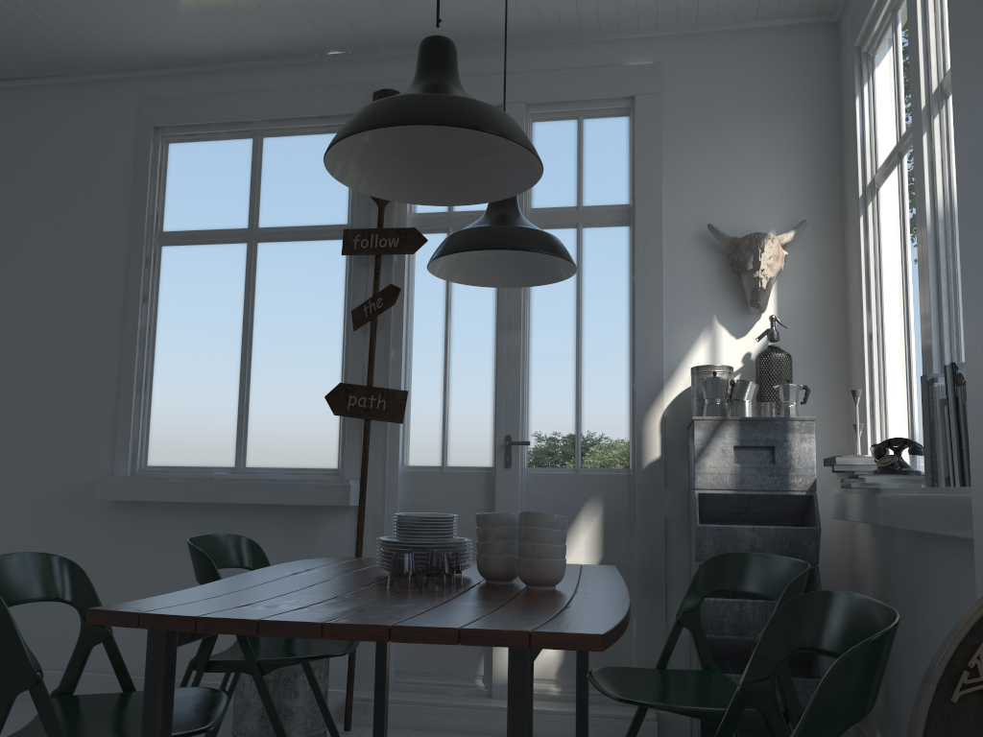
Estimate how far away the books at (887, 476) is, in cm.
321.1
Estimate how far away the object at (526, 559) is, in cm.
247.6
